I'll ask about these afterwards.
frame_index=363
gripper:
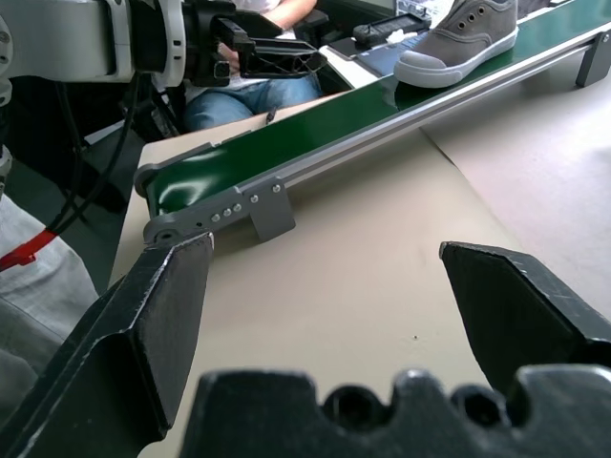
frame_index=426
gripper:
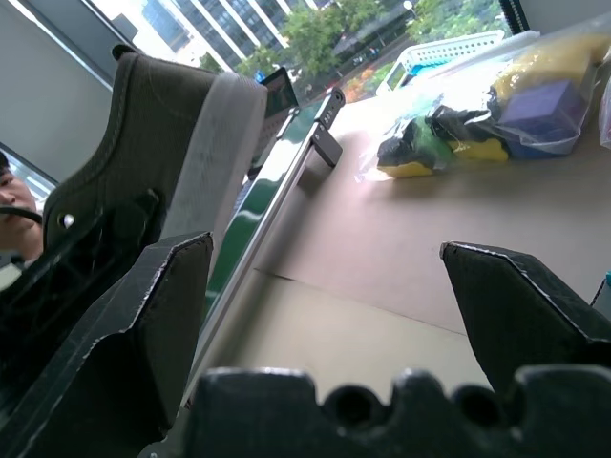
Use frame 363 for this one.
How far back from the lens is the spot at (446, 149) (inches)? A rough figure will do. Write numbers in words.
Seventeen inches
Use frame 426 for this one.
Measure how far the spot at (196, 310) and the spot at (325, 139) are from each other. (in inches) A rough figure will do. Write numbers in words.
Twenty-one inches
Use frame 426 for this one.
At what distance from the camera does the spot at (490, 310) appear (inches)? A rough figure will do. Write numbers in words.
Three inches
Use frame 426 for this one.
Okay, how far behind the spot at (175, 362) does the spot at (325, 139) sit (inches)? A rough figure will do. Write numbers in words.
Twenty-one inches
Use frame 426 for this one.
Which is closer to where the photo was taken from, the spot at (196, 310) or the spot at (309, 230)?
The spot at (196, 310)
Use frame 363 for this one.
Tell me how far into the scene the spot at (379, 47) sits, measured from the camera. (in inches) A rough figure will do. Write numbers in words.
Thirty-four inches
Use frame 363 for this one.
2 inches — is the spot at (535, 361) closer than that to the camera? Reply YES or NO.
NO
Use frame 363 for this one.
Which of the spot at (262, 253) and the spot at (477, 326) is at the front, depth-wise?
The spot at (477, 326)
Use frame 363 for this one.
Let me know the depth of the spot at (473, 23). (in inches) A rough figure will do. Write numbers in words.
Fifteen inches
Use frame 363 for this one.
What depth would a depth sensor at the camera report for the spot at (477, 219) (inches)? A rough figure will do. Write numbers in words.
Thirteen inches
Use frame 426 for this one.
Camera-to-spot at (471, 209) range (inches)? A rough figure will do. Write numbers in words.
Fifteen inches
